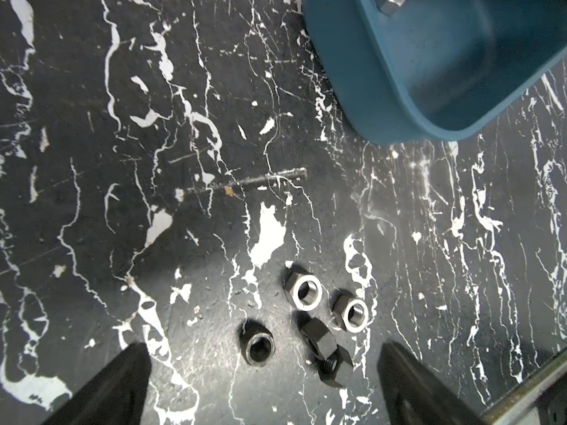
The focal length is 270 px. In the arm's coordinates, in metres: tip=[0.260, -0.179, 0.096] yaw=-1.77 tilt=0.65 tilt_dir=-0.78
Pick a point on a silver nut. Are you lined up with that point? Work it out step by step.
Silver nut: pixel (350, 308)
Spot straight below the gripper: (216, 296)
Gap right in the picture ≈ 0.107 m
Gap up in the picture ≈ -0.018 m
Picture right, in the arm's axes = (cos(yaw), sin(yaw)) = (cos(-1.77), sin(-1.77)) = (-0.198, -0.980)
Picture up, in the arm's axes = (-sin(yaw), cos(yaw)) = (0.980, -0.198)
Move = gap right × picture right + gap up × picture up = 0.107 × (-0.198, -0.980) + (-0.018) × (0.980, -0.198) = (-0.039, -0.101) m
Target = tip + move = (0.260, -0.179) + (-0.039, -0.101) = (0.221, -0.280) m
Length of the move = √((-0.039)² + (-0.101)²) = 0.108 m
Lined up (within 0.02 m)? 0.108 ≥ 0.02, so no
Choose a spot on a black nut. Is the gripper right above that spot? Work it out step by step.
Black nut: pixel (315, 333)
Spot straight below the gripper: (216, 296)
Gap right in the picture ≈ 0.063 m
Gap up in the picture ≈ -0.025 m
Picture right, in the arm's axes = (cos(yaw), sin(yaw)) = (cos(-1.77), sin(-1.77)) = (-0.198, -0.980)
Picture up, in the arm's axes = (-sin(yaw), cos(yaw)) = (0.980, -0.198)
Move = gap right × picture right + gap up × picture up = 0.063 × (-0.198, -0.980) + (-0.025) × (0.980, -0.198) = (-0.037, -0.057) m
Target = tip + move = (0.260, -0.179) + (-0.037, -0.057) = (0.223, -0.236) m
Length of the move = √((-0.037)² + (-0.057)²) = 0.068 m
Lined up (within 0.02 m)? 0.068 ≥ 0.02, so no
